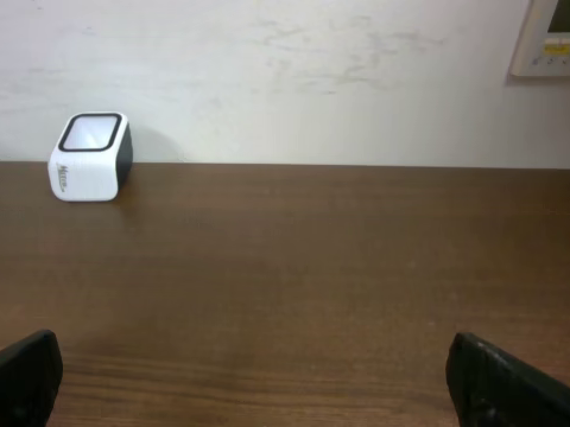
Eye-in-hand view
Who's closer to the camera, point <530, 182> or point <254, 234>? Point <254, 234>
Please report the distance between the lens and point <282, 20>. 53.2 cm
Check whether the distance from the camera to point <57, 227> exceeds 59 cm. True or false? False
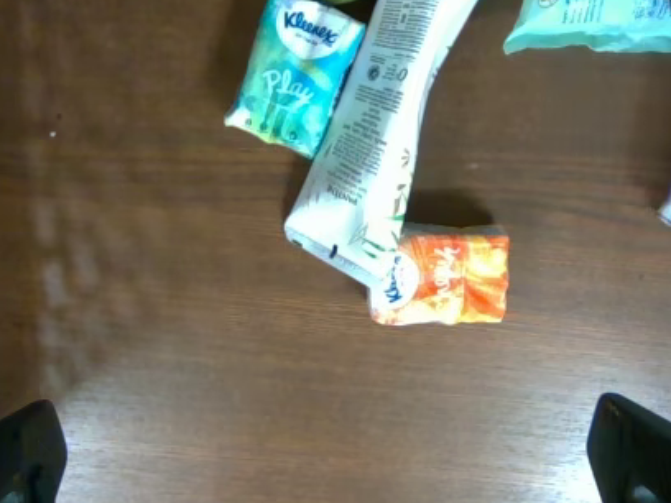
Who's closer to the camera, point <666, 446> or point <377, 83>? Point <666, 446>
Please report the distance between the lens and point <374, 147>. 26.1 cm
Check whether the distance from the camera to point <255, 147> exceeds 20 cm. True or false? True
